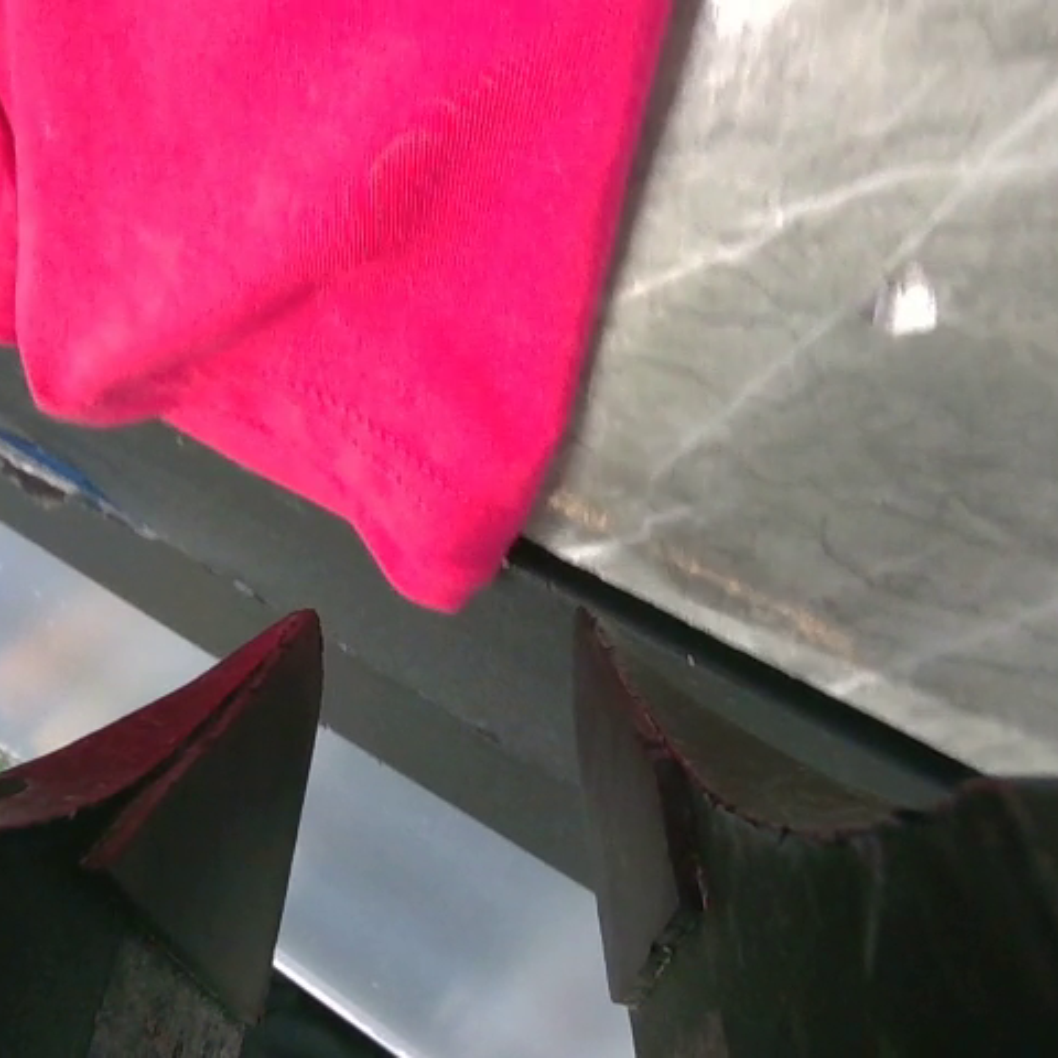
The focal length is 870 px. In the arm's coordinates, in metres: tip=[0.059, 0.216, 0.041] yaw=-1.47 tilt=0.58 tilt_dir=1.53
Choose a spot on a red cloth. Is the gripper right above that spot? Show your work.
Red cloth: pixel (303, 232)
Where the gripper would land: (508, 553)
Offset right in the image ≈ -0.033 m
Offset up in the image ≈ 0.058 m
Image right, in the arm's axes = (cos(yaw), sin(yaw)) = (cos(-1.47), sin(-1.47)) = (0.101, -0.995)
Image up, in the arm's axes = (-sin(yaw), cos(yaw)) = (0.995, 0.101)
Move = offset right × image right + offset up × image up = -0.033 × (0.101, -0.995) + 0.058 × (0.995, 0.101) = (0.054, 0.039) m
Target = tip + move = (0.059, 0.216) + (0.054, 0.039) = (0.113, 0.255) m
Length of the move = √(0.054² + 0.039²) = 0.067 m
Lined up (within 0.02 m)? 0.067 ≥ 0.02, so no
